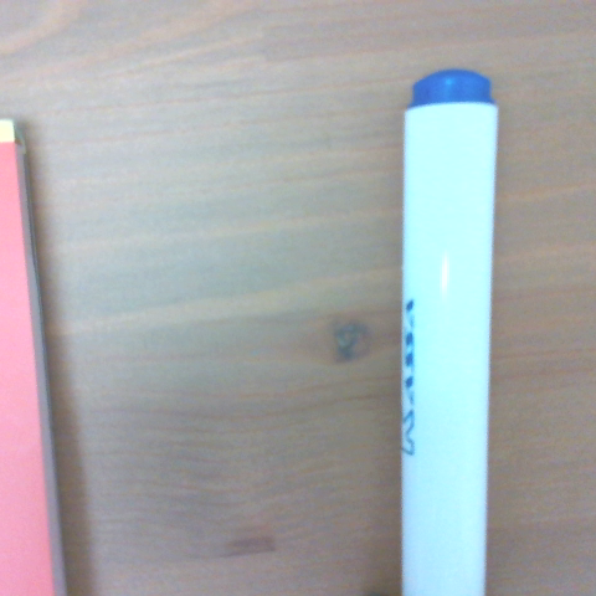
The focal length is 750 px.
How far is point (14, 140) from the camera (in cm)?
12.8
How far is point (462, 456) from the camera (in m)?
0.12
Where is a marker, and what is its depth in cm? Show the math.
Position in the image: (452, 112)
Endpoints: (402, 332), (489, 334)
Size in the image = √((489 − 402)² + (334 − 332)²) = 87 px
Real size ≈ 1.4 cm
Depth = focal length × real size ÷ size in the image = 750 × 1.4 ÷ 87 = 12.1 cm
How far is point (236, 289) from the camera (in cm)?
13.9
